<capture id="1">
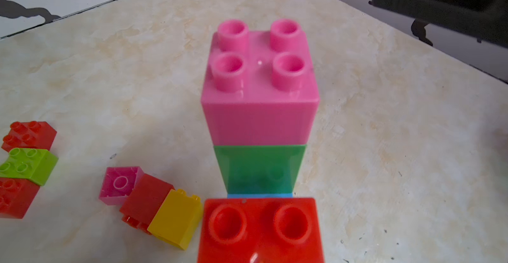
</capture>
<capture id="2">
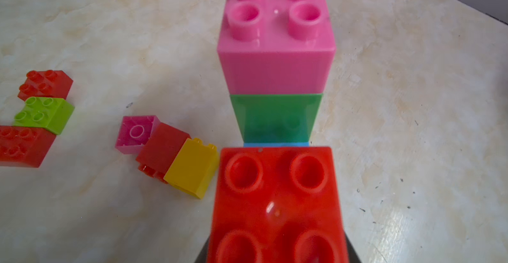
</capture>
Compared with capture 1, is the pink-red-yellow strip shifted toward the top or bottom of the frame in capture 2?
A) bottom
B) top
B)
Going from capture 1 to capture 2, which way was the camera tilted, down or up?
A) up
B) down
B)
